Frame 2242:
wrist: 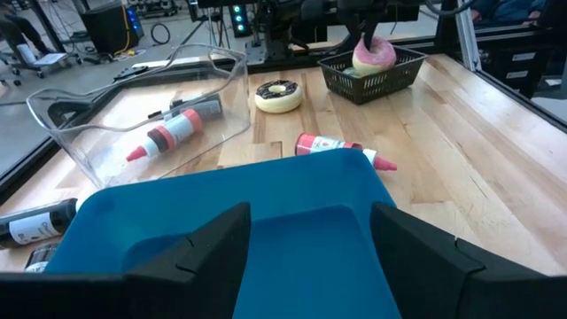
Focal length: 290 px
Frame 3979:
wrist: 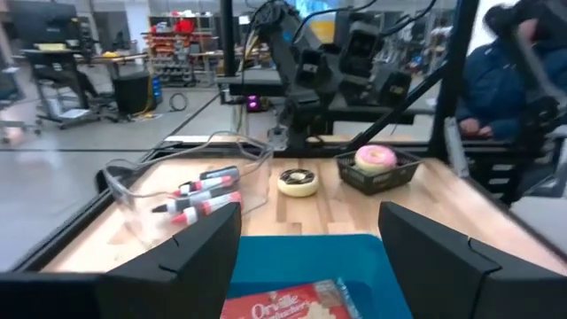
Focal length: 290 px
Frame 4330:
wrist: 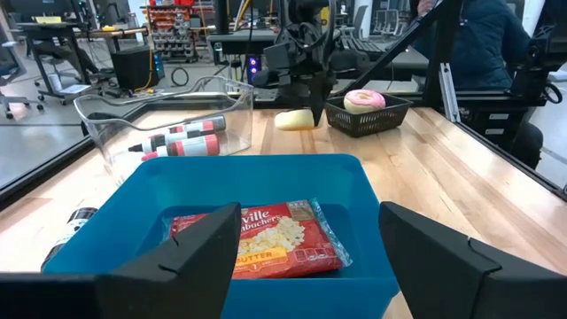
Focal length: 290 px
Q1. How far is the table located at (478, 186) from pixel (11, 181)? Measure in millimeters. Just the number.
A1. 659

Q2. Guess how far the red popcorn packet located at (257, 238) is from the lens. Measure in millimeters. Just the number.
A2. 288

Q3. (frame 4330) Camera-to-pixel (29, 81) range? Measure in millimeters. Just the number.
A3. 3758

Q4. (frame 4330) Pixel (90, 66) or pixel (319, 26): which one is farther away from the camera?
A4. pixel (90, 66)

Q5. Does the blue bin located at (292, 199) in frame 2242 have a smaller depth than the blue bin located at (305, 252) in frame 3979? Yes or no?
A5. Yes

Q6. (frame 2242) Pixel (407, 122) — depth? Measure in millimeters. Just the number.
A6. 421

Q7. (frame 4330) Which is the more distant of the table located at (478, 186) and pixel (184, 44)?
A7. pixel (184, 44)

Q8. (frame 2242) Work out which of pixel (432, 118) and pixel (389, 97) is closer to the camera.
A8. pixel (432, 118)

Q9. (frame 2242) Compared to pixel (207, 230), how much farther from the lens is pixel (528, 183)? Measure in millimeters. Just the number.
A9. 224

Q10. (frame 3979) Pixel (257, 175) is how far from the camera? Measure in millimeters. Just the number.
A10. 534

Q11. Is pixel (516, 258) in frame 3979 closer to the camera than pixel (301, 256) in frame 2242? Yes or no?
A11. Yes

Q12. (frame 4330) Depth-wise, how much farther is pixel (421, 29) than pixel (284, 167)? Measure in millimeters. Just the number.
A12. 289

